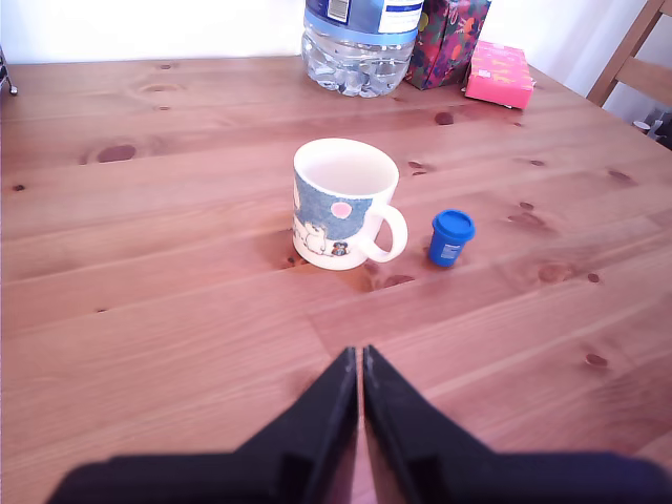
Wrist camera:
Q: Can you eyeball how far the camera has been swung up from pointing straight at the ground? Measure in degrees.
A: ~48°
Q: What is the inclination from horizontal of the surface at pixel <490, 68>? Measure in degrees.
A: ~1°
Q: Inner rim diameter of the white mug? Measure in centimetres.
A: ~7.9 centimetres
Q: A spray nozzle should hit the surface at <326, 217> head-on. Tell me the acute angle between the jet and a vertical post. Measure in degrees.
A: ~81°
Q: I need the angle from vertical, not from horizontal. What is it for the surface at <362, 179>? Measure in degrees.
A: ~10°
